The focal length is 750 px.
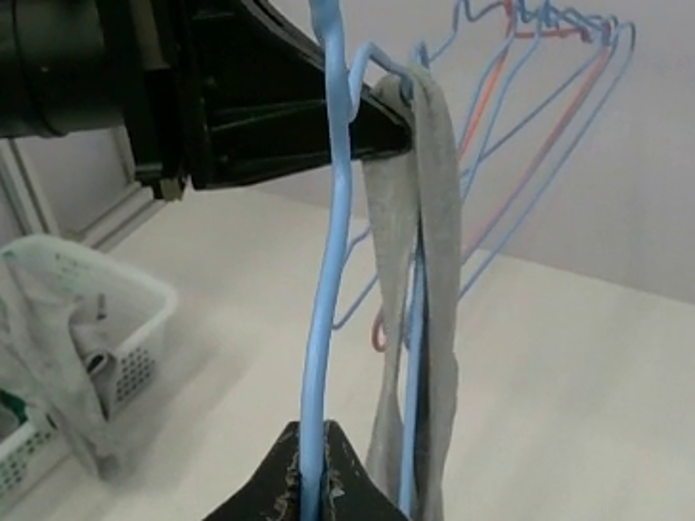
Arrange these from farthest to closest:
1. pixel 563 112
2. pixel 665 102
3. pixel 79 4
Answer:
pixel 563 112
pixel 665 102
pixel 79 4

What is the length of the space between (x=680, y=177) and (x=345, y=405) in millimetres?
436

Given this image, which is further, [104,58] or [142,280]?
[142,280]

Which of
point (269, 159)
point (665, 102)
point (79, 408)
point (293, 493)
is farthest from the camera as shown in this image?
point (665, 102)

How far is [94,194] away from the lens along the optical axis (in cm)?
120.5

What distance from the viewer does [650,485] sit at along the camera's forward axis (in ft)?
2.276

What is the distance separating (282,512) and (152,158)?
0.193 metres

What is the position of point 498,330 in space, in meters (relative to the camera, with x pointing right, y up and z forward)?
(0.176, -0.083, 0.880)

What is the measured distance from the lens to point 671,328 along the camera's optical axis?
86.4 centimetres

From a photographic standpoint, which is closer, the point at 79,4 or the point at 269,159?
the point at 79,4

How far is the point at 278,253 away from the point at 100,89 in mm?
766

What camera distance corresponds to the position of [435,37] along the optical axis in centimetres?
87.5

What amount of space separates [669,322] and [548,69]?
32.1cm

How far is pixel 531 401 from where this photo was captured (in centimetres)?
78.8

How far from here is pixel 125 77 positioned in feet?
0.831

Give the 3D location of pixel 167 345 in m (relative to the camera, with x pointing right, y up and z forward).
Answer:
(-0.216, -0.103, 0.891)

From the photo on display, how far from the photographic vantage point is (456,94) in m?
0.898

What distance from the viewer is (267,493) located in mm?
100

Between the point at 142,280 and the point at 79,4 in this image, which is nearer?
the point at 79,4

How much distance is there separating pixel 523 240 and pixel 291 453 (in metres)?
0.881

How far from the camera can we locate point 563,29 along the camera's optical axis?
0.791 metres

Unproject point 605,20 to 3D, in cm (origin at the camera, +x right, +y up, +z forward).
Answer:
(25.5, 23.5, 76.7)

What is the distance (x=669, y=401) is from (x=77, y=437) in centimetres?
59.4
